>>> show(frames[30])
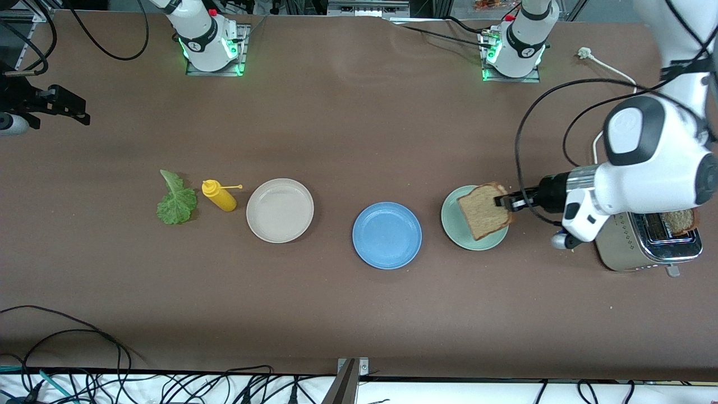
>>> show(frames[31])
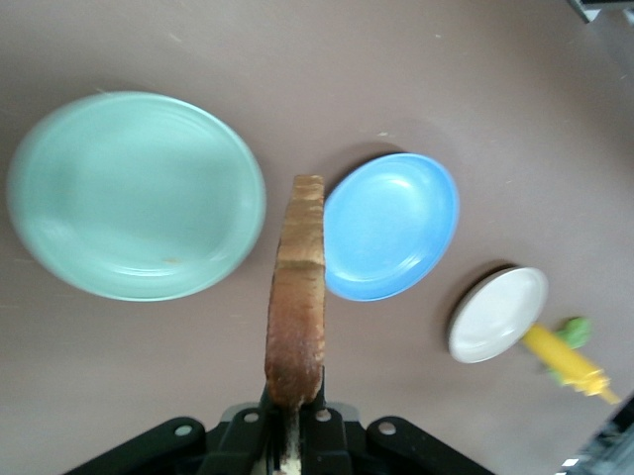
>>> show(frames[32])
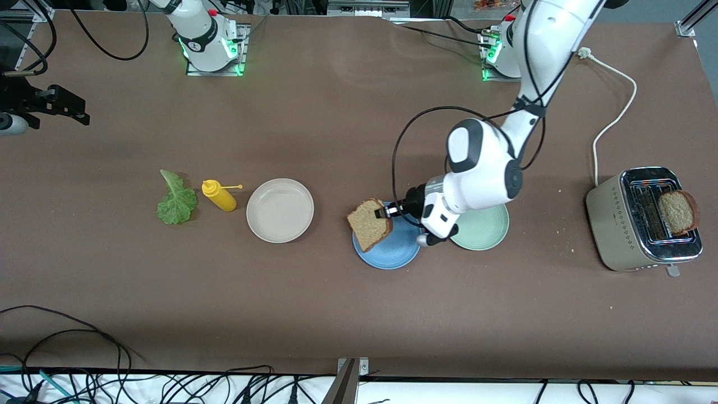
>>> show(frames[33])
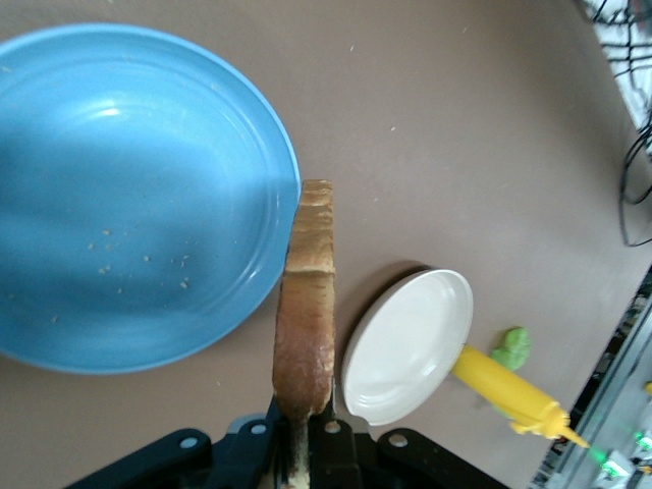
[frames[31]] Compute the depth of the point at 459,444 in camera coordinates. 89.0 centimetres
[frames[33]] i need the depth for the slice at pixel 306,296 12.5 centimetres
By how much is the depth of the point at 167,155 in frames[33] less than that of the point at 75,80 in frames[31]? 6.9 centimetres
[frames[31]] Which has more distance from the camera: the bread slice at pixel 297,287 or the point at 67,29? the point at 67,29
